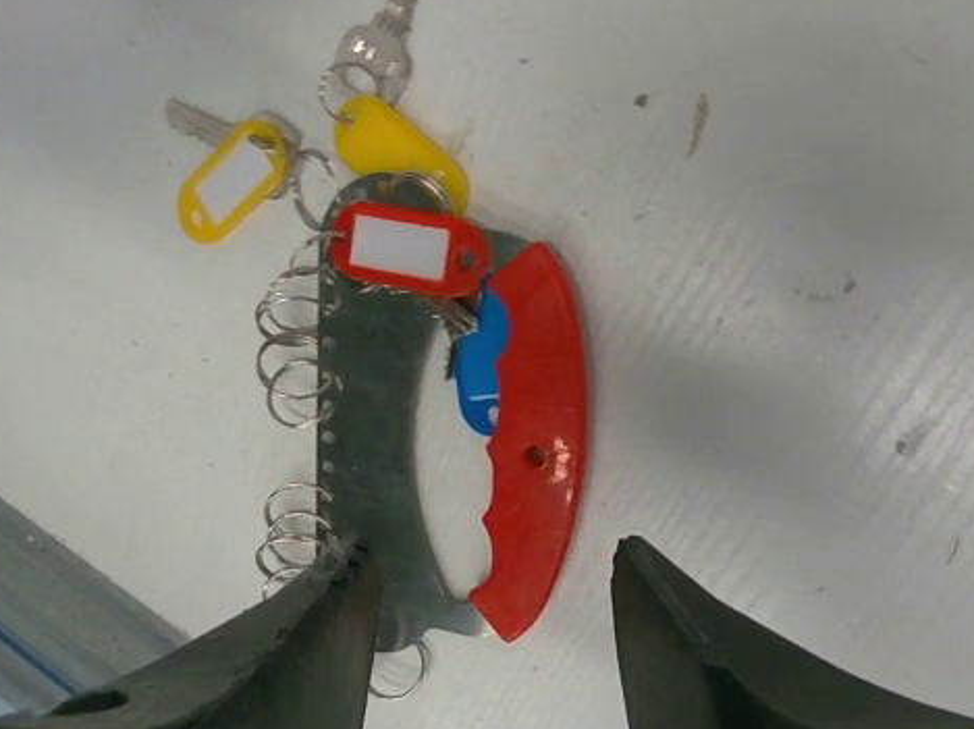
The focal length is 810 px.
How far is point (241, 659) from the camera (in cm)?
8.8
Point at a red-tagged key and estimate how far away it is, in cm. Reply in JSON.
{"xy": [424, 254], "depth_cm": 23.0}
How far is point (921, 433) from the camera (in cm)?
20.3
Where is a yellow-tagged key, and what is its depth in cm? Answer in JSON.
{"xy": [379, 140], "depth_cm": 23.5}
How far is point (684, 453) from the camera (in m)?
0.23
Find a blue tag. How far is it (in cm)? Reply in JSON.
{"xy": [480, 349], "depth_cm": 23.6}
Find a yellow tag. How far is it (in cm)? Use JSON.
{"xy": [244, 171], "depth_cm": 25.7}
